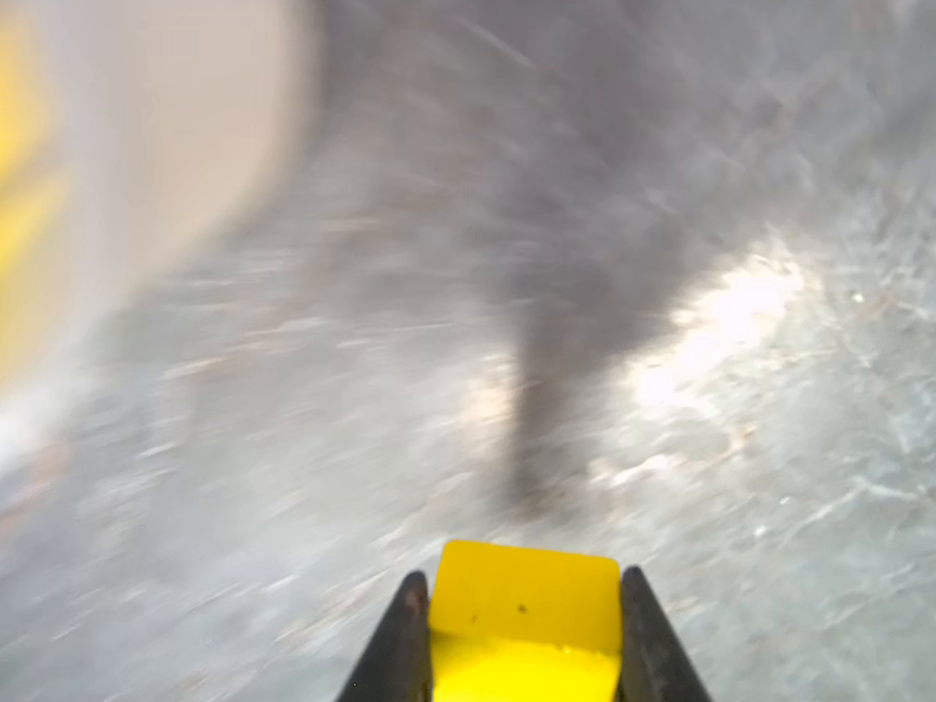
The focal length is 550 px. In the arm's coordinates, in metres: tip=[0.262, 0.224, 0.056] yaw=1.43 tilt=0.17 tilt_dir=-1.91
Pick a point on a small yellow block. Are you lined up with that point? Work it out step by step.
Small yellow block: at (524, 608)
Spot straight below the gripper: (516, 609)
Error right in the picture: about 0.002 m
Error up in the picture: about 0.011 m
Picture right, in the arm's axes = (cos(yaw), sin(yaw)) = (cos(1.43), sin(1.43)) = (0.140, 0.990)
Picture up, in the arm's axes = (-sin(yaw), cos(yaw)) = (-0.990, 0.140)
Move = error right * picture right + error up * picture up = 0.002 * (0.140, 0.990) + 0.011 * (-0.990, 0.140) = (-0.011, 0.004) m
Goal = tip + move = (0.262, 0.224) + (-0.011, 0.004) = (0.251, 0.228) m
Distance to move = sqrt((-0.011)^2 + 0.004^2) = 0.012 m
Lined up (within 0.02 m)? 0.012 < 0.02, so yes
